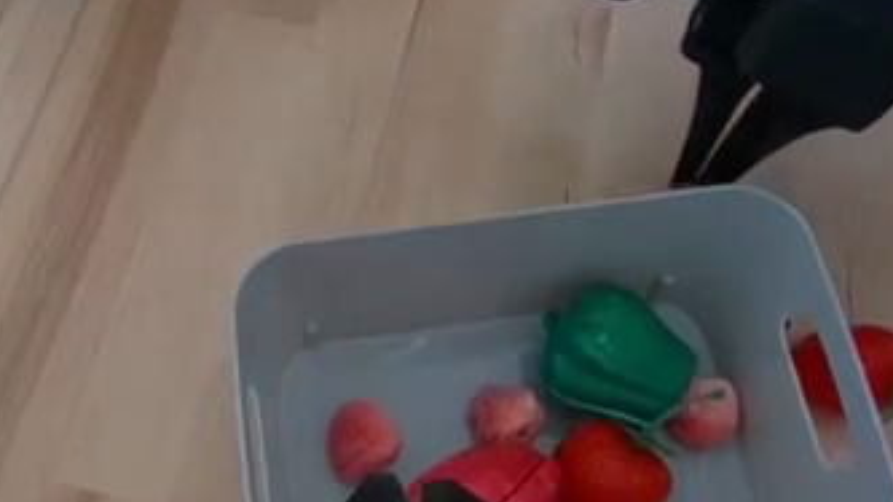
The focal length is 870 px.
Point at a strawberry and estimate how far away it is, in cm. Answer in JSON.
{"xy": [620, 481], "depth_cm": 30.6}
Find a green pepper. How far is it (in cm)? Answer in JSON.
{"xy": [620, 363], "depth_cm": 31.8}
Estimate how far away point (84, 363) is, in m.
0.367
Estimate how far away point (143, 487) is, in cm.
34.8
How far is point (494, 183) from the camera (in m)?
0.390
